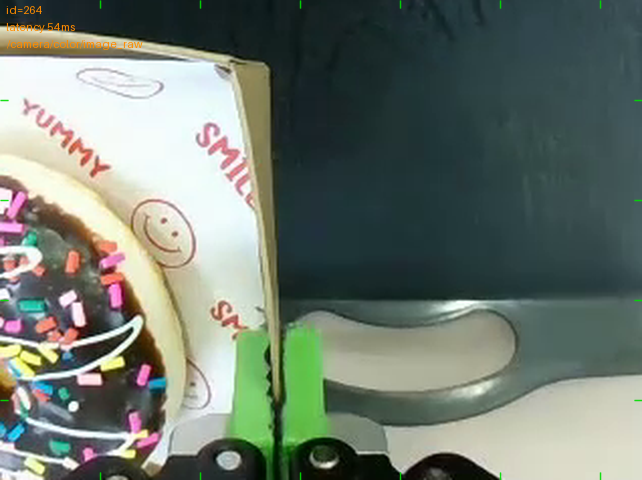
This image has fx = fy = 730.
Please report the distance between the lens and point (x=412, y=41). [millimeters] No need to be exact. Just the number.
216
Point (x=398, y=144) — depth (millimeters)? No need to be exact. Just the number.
236
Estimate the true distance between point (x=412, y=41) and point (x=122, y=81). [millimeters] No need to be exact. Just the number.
116
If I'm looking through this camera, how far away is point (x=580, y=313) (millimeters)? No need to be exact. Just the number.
263
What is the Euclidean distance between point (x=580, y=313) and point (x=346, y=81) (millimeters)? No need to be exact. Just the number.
124
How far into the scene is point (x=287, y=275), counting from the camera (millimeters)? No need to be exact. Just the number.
271
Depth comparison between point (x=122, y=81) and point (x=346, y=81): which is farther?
point (x=346, y=81)
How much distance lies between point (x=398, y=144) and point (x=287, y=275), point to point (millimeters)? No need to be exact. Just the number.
68
